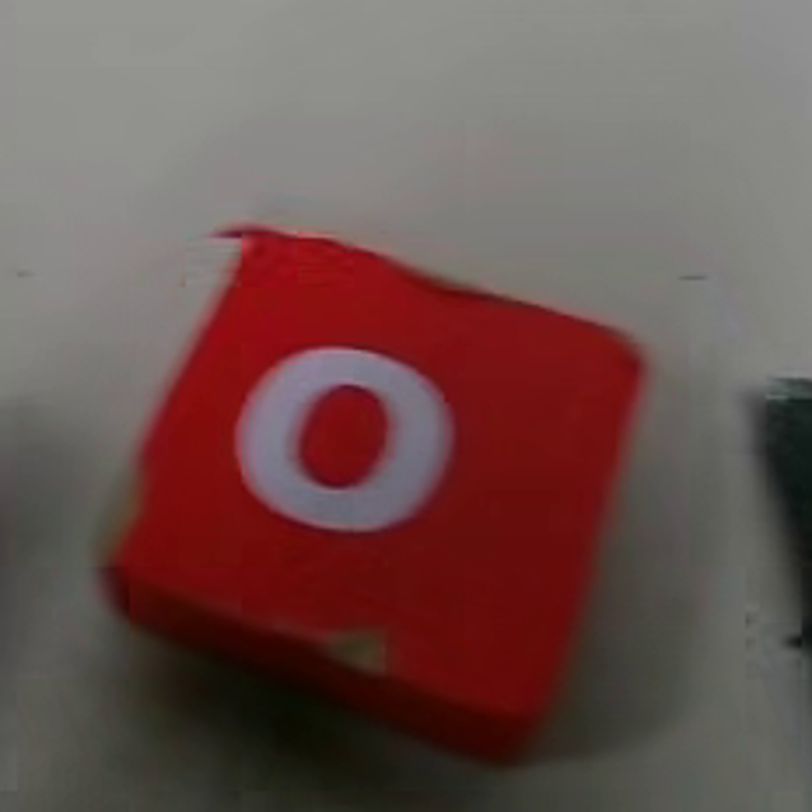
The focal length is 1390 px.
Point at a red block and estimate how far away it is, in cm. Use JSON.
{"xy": [386, 446], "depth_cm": 8.8}
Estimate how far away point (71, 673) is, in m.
0.091
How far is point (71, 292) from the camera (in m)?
0.106
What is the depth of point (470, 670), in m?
0.080
